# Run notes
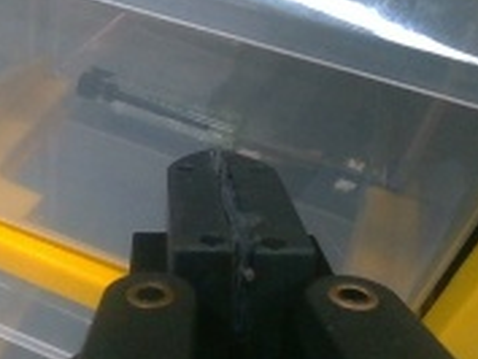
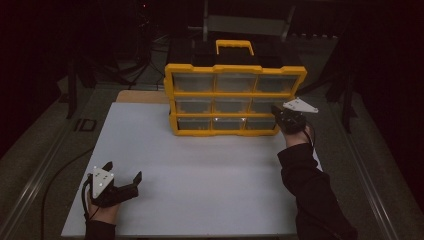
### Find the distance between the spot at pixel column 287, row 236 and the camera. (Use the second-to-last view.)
It's roughly 0.08 m from the lens.

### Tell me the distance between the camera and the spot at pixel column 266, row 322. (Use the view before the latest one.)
Estimated at 0.08 m.

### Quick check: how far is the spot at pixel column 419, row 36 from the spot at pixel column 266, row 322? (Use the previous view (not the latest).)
About 0.04 m, straight-line.

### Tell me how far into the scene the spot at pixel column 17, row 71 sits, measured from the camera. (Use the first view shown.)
It's 0.11 m away.

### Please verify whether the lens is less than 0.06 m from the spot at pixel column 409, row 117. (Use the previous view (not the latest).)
no

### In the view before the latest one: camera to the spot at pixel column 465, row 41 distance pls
It's 0.08 m away.

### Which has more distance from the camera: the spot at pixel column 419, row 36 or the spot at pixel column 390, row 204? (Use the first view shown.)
Looks like the spot at pixel column 390, row 204.

